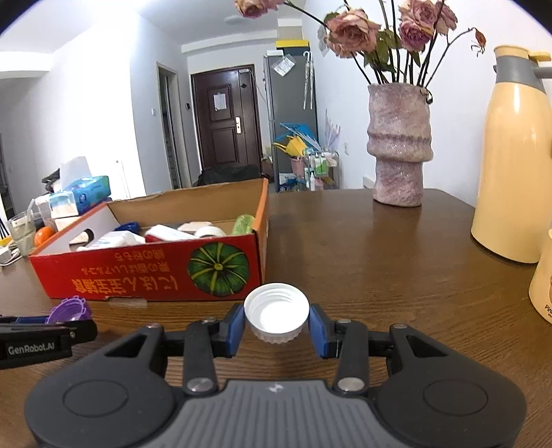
What's nearer the camera in this picture, the spot at pixel [78, 129] or the spot at pixel [475, 134]?
spot at pixel [475, 134]

The spot at pixel [291, 313] — depth? (in cm) Number only.
14.3

farther from camera: the spot at pixel [89, 174] or the spot at pixel [73, 197]?
spot at pixel [89, 174]

Of the two, the spot at pixel [444, 111] and the spot at pixel [122, 72], which is closest to the camera?
spot at pixel [444, 111]

what's the real distance the spot at pixel [475, 134] to the spot at pixel [122, 72]
(in cm) Number only.
307.9

